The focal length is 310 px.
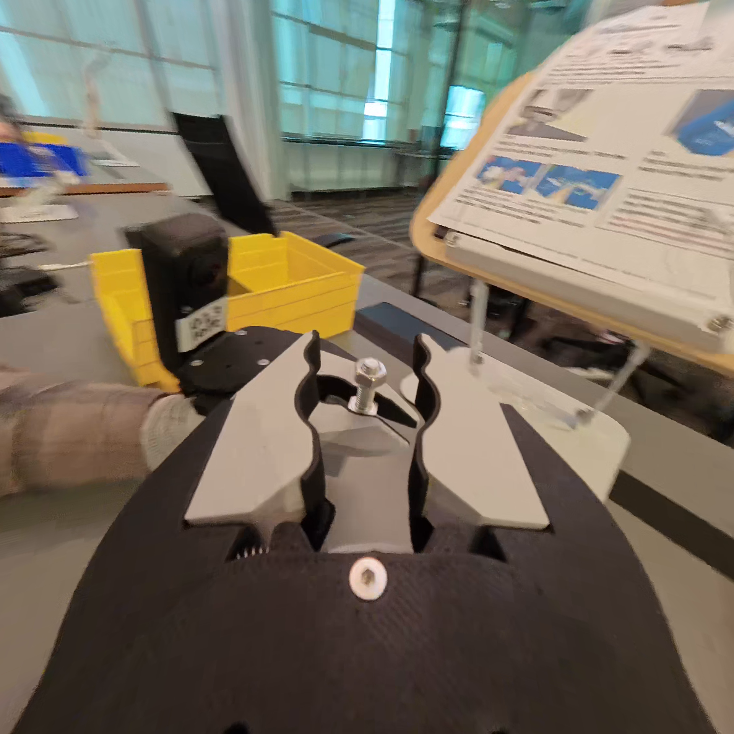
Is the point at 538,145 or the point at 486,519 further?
the point at 538,145

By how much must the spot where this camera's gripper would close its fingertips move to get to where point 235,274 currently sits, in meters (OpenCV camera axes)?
(-0.221, -0.141, 0.364)

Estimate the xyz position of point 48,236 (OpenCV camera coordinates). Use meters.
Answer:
(-0.891, -0.366, 0.861)

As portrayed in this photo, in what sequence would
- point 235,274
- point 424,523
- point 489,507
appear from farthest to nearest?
point 235,274, point 424,523, point 489,507

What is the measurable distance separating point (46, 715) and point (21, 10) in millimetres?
5468

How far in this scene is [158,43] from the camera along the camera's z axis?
140.32 inches

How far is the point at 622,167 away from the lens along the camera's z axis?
252 millimetres

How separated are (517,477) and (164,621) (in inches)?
2.75

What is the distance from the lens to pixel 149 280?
6.44 inches

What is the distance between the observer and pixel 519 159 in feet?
0.989

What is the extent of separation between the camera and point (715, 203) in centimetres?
21.5

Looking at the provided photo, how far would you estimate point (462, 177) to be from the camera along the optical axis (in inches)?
12.93

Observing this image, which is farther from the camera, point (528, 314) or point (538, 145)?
point (528, 314)

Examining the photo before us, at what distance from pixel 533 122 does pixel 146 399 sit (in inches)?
17.13

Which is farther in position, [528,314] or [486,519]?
[528,314]

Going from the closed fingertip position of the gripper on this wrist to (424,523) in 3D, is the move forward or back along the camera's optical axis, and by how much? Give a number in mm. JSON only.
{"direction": "forward", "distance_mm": 99}

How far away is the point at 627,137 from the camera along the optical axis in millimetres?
257

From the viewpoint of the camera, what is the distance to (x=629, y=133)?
0.845ft

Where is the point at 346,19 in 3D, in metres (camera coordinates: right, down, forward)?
(-0.305, -5.087, 4.511)

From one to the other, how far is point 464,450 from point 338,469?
135 millimetres

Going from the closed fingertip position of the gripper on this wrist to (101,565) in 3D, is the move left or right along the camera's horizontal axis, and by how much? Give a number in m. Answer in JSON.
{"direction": "left", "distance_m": 0.047}

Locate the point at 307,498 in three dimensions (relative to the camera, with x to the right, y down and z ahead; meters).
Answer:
(-0.014, 0.031, 0.072)

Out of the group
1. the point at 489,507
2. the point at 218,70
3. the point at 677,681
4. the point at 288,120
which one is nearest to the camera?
the point at 677,681

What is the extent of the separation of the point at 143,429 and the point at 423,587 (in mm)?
250

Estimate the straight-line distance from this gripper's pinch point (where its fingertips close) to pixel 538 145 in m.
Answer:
0.294

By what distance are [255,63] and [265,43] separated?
269mm

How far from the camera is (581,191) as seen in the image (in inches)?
10.33
